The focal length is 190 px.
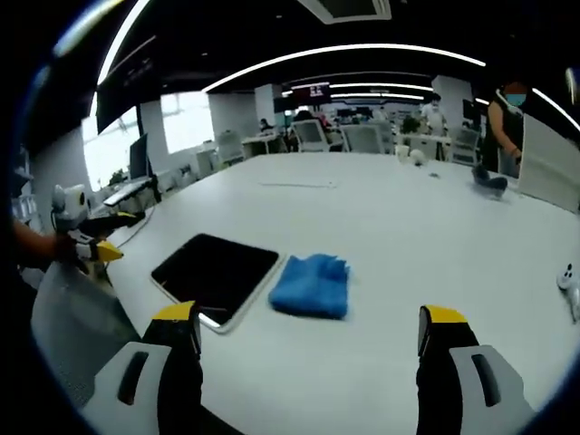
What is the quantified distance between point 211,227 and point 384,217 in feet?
1.303

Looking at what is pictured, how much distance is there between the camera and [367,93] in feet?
15.360

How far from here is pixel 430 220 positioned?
34.6 cm

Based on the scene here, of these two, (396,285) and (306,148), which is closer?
(396,285)

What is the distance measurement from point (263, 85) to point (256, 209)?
6.872 m

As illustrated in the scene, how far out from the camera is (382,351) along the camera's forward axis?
150 mm

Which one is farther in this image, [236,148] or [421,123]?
[236,148]

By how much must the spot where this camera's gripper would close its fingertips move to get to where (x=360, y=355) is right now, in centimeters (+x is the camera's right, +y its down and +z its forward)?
(4.7, 7.9, 2.4)

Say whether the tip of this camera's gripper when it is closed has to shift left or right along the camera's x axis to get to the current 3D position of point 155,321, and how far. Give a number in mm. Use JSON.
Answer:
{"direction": "left", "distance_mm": 88}

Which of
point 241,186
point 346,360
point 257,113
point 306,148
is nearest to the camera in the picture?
point 346,360

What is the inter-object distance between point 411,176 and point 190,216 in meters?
0.772

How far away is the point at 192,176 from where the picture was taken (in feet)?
13.823

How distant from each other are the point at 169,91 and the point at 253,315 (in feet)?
19.381

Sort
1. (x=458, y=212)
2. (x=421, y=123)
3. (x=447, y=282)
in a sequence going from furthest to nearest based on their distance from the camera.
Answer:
(x=421, y=123)
(x=458, y=212)
(x=447, y=282)

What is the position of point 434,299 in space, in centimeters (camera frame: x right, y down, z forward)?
(17.1, 10.0, 18.8)

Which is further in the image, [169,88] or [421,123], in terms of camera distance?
[169,88]

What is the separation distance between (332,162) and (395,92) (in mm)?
5610

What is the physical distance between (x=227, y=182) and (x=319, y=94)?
260.4 centimetres

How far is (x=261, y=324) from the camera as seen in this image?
0.649ft

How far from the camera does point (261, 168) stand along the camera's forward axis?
94.1cm

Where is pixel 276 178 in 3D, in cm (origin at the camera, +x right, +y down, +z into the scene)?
(-9.7, -17.1, 72.7)

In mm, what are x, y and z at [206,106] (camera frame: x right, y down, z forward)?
(-2869, -3465, 4439)

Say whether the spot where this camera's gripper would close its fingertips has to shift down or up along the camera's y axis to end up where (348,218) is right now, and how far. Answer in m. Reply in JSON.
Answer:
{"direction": "up", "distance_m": 0.062}

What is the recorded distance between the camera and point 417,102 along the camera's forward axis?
4.129 m

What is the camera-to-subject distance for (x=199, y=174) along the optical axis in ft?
13.537

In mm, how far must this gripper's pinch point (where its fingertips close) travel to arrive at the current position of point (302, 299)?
86

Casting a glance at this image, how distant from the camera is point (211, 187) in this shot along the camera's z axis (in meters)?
0.759
